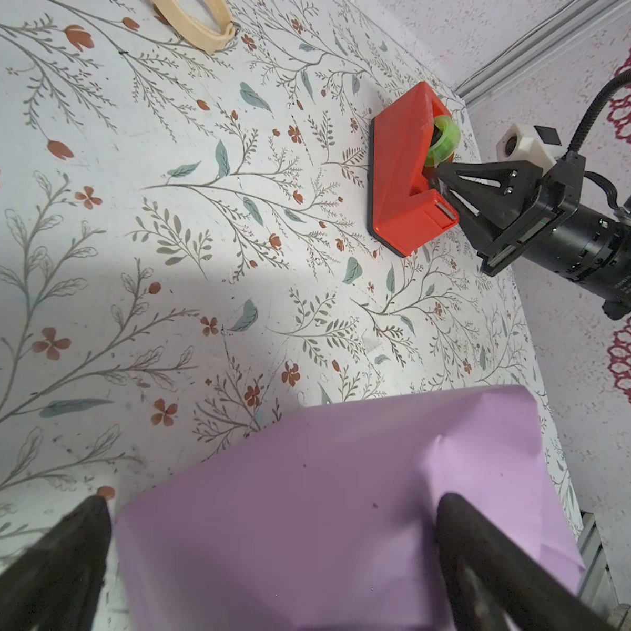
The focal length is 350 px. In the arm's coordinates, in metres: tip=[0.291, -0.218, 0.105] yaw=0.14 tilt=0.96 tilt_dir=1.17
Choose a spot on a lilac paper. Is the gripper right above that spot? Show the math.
Lilac paper: at (346, 492)
Where the gripper would land: (144, 481)
Offset right in the image: about 0.019 m
Offset up in the image: about 0.004 m
Image right, in the arm's axes = (cos(yaw), sin(yaw)) = (cos(0.14), sin(0.14)) = (0.990, 0.140)
Image up, in the arm's axes = (-sin(yaw), cos(yaw)) = (-0.140, 0.990)
Move = offset right * image right + offset up * image up = 0.019 * (0.990, 0.140) + 0.004 * (-0.140, 0.990) = (0.018, 0.007) m
Goal = tip + move = (0.291, -0.218) + (0.018, 0.007) = (0.309, -0.211) m
Length of the move = sqrt(0.018^2 + 0.007^2) = 0.019 m
Lined up (within 0.02 m)? 0.019 < 0.02, so yes
